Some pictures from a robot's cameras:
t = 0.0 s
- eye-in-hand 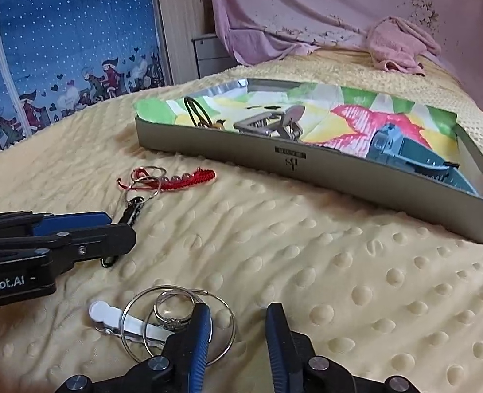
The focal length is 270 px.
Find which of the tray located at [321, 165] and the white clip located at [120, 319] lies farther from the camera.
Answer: the tray
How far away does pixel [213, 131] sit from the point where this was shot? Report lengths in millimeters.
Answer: 217mm
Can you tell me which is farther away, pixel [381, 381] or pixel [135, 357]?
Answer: pixel [135, 357]
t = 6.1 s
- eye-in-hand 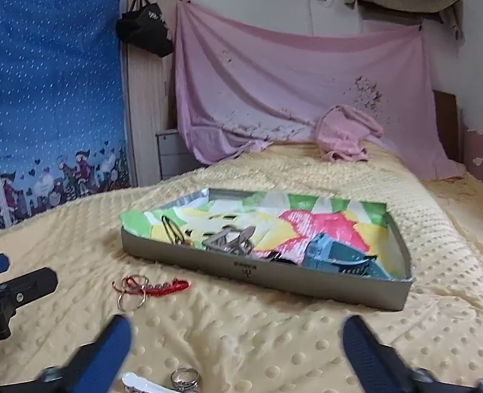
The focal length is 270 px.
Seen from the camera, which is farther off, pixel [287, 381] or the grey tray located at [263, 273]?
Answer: the grey tray located at [263, 273]
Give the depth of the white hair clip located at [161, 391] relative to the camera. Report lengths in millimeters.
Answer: 143mm
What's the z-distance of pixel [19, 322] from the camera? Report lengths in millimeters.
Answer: 182mm
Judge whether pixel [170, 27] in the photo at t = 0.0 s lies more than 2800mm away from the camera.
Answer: nope
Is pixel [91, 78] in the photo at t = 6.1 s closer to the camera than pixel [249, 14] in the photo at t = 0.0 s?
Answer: yep
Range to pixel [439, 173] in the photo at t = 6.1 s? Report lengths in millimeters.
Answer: 1160mm
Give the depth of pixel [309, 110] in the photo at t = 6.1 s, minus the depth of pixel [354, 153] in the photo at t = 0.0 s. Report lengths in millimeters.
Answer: 1273mm
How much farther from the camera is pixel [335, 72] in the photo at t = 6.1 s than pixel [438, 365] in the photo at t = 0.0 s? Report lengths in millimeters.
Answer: 1476mm
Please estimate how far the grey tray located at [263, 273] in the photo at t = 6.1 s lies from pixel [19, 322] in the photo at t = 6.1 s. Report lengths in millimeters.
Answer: 258mm
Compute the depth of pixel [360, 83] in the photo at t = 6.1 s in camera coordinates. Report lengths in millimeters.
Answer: 1514mm
